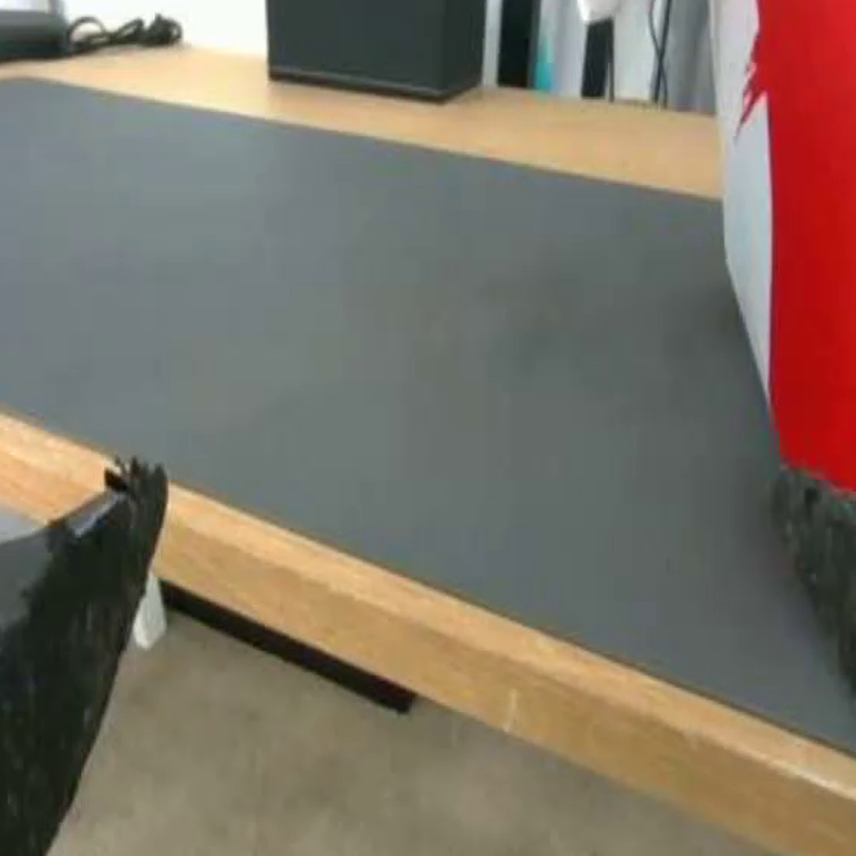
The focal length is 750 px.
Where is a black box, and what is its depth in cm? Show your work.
Pixel: (374, 22)
Edges: (268, 19), (484, 29)
Span in the image = sqrt((484 - 268)^2 + (29 - 19)^2) = 216 px
Actual span: about 22.7 cm
Depth = focal length * actual span / span in the image = 750 * 22.7 / 216 = 78.8 cm
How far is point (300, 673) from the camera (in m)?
1.358
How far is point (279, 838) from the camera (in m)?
1.137
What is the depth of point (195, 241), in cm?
46.6
